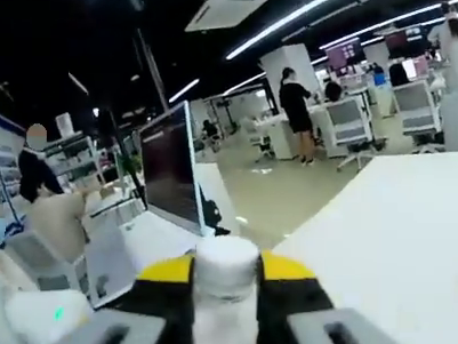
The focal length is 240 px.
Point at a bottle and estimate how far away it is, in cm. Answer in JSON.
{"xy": [229, 255], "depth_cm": 11.1}
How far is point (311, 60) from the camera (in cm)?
523.7
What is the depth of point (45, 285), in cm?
104.8
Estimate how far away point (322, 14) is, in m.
4.173
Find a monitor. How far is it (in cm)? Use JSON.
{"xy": [167, 146], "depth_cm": 50.2}
